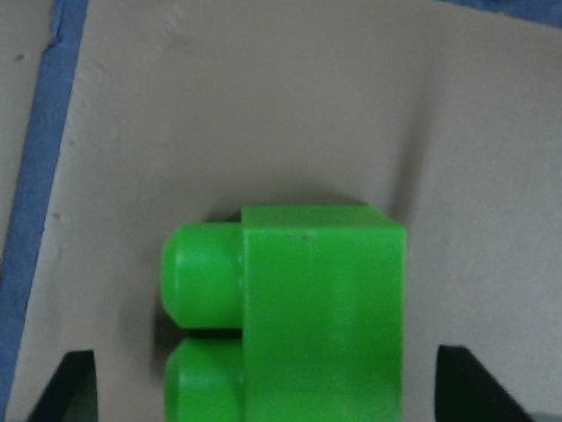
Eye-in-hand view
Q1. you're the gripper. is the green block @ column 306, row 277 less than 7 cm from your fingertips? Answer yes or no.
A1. yes

